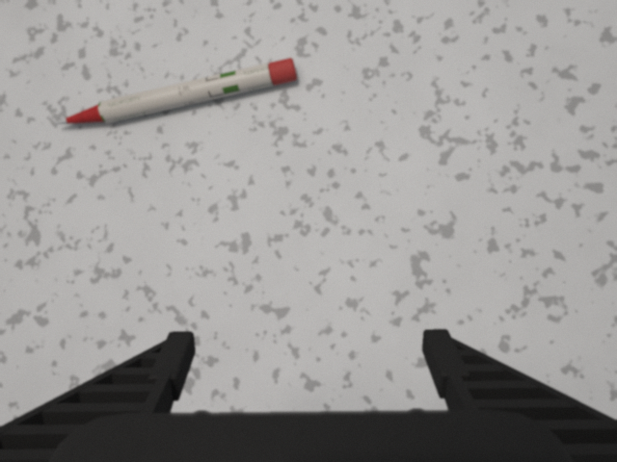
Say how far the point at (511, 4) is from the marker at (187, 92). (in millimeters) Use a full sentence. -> In the real scene, the point at (511, 4) and the marker at (187, 92) are separated by 192 mm, point to point.
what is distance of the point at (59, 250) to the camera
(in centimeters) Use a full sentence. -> From the lens, the point at (59, 250) is about 29.9 cm away.
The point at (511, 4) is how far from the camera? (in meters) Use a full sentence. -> In camera coordinates, the point at (511, 4) has a depth of 0.292 m.
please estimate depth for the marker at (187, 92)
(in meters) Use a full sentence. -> The distance between the lens and the marker at (187, 92) is 0.293 m.
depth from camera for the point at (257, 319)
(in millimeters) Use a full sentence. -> The point at (257, 319) has a depth from the camera of 278 mm.
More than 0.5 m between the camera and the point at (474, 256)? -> No.
